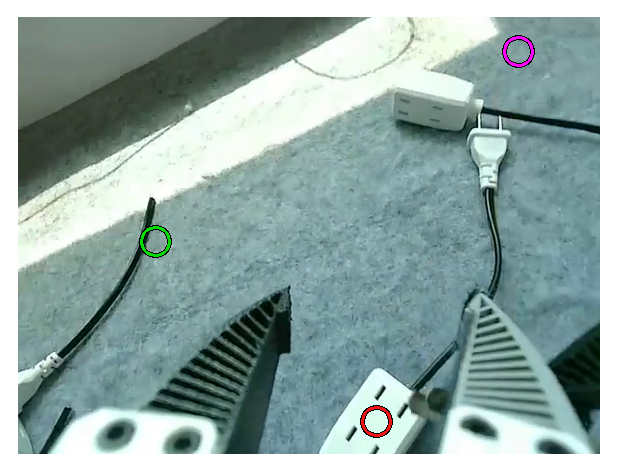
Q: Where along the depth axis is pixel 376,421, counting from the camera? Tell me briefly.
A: Its depth is about 18.0cm.
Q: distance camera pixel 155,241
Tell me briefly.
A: That's 29.2cm.
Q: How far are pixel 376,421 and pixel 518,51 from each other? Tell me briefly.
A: ~27.0cm
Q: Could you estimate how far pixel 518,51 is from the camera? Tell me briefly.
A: It's 29.5cm away.
